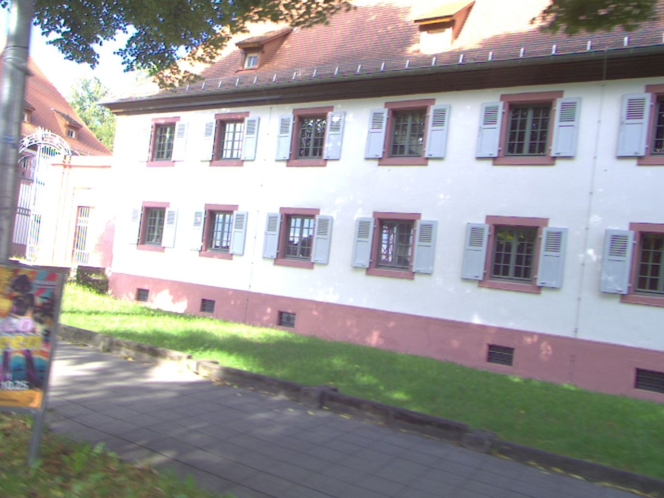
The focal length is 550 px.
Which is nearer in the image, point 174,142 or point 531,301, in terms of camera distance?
point 531,301

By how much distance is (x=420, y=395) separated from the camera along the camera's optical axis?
748cm

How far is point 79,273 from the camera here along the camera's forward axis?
62.1 ft

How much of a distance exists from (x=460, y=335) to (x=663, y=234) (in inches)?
192

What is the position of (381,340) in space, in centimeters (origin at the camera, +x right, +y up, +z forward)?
(133, -243, 1527)

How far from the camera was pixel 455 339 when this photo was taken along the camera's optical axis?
14455mm

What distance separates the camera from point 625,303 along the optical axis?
42.7 feet

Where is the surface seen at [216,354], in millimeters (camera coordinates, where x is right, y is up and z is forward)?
(-1729, -1514, 8046)

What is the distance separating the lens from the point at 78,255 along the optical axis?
72.5ft

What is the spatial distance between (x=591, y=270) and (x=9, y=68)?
1290 cm

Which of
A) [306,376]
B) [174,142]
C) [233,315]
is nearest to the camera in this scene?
[306,376]

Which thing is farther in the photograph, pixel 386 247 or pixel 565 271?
pixel 386 247

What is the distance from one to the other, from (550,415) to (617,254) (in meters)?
6.94

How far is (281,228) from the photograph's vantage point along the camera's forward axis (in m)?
17.1

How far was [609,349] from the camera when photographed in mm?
12973

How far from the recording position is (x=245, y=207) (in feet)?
58.4

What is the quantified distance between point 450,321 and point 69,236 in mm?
15957

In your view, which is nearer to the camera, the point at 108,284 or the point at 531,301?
the point at 531,301

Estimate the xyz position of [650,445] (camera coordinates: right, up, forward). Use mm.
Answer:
(3485, -2091, 6405)

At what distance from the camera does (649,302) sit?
12.8 meters

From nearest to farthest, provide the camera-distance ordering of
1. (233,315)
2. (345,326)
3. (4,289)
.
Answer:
(4,289) < (345,326) < (233,315)

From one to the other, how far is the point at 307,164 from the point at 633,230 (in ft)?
28.4

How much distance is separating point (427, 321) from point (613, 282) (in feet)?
14.1
